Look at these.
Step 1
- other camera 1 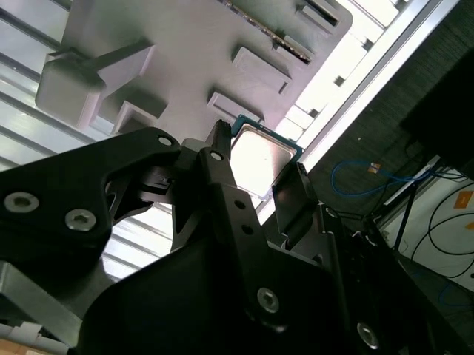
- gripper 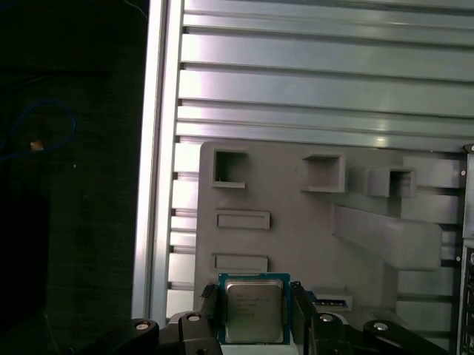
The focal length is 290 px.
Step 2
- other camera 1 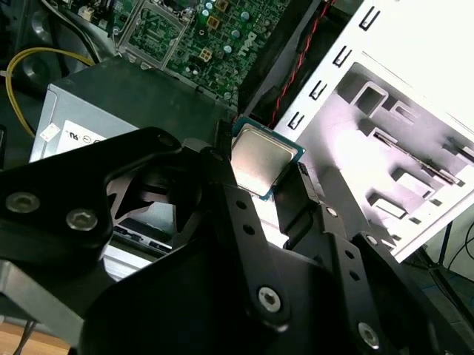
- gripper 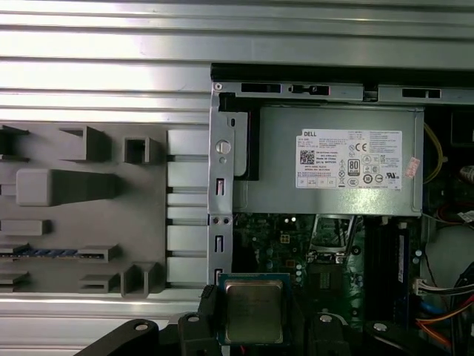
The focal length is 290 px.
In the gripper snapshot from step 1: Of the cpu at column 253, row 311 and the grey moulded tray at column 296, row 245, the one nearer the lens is the cpu.
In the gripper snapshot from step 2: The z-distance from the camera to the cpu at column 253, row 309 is 145 millimetres.
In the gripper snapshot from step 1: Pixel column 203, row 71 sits 319 millimetres from the camera.
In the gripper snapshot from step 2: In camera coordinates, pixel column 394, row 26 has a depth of 370 millimetres.
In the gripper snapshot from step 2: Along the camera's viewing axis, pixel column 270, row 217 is 350 millimetres out.
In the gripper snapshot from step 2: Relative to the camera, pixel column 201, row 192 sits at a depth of 367 millimetres.
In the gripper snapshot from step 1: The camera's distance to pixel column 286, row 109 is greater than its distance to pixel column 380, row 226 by 115 millimetres.
